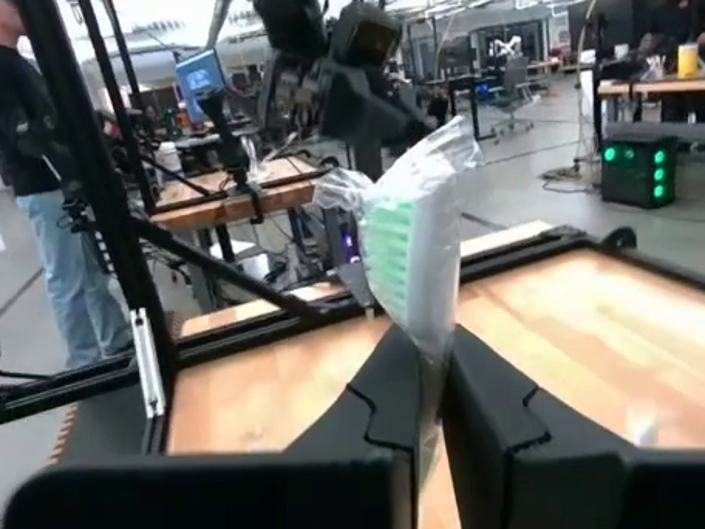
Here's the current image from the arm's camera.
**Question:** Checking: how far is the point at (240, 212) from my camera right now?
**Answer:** 193.7cm or so.

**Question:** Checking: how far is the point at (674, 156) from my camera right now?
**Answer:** 333.8cm or so.

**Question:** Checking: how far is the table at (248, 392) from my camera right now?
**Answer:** 66.1cm or so.

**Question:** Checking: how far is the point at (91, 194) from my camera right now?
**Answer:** 65.6cm or so.

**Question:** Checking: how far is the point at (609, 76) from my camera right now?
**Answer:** 386.3cm or so.

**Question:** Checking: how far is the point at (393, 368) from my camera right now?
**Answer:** 8.0cm or so.

